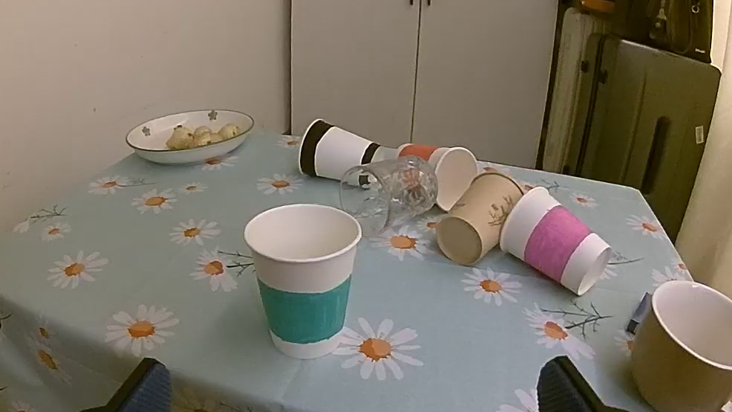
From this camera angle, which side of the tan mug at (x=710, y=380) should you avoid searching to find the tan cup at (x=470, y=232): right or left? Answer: Right
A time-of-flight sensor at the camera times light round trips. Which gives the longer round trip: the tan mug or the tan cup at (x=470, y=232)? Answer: The tan cup
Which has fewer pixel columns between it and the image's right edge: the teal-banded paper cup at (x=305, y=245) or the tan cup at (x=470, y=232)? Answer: The tan cup
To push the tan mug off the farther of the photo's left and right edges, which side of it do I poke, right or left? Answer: Right
